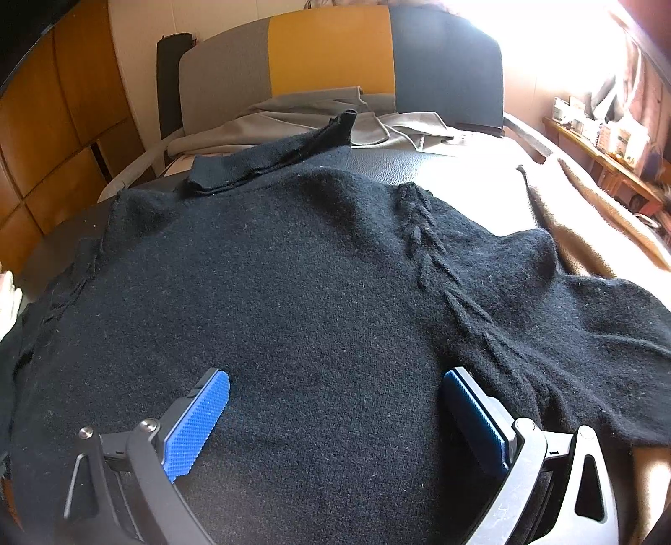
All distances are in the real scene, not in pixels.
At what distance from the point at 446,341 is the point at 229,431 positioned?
106 mm

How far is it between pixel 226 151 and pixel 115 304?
0.56m

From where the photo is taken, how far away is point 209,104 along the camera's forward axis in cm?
64.0

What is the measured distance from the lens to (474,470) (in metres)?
0.07

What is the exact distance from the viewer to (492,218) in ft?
0.62

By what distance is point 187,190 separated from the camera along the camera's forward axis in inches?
8.68

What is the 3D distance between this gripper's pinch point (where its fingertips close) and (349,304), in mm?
32

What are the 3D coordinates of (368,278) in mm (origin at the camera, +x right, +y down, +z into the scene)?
(19, -9, 140)

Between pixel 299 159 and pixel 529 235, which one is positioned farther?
pixel 299 159

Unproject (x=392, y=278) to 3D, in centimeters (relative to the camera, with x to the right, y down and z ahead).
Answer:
(3.2, -0.9, 13.9)

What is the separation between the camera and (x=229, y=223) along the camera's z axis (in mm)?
185

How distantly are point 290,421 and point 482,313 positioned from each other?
105 mm

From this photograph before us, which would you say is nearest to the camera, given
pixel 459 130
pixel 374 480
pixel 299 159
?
pixel 374 480

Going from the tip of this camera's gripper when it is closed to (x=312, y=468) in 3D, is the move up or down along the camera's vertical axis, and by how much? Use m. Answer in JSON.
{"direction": "down", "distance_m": 0.030}

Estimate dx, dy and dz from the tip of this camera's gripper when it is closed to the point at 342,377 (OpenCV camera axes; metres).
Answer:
(0.003, -0.001, -0.023)

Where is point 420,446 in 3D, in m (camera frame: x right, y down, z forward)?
(0.034, 0.060, 0.085)

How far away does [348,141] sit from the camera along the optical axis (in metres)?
0.26

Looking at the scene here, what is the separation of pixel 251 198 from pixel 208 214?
1.61 inches

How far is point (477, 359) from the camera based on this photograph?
0.334 ft

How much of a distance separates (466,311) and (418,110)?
74.8 centimetres

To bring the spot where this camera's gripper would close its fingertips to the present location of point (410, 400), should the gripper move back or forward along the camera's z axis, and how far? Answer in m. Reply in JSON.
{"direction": "back", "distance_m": 0.032}

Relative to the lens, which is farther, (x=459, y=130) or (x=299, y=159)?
(x=459, y=130)

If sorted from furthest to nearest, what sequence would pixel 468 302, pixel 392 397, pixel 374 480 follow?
1. pixel 468 302
2. pixel 392 397
3. pixel 374 480

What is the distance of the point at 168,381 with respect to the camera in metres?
0.11

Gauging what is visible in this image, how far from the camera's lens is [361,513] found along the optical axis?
0.07 m

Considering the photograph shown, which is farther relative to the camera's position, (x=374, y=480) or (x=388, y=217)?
(x=388, y=217)

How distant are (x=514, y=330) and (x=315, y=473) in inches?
4.61
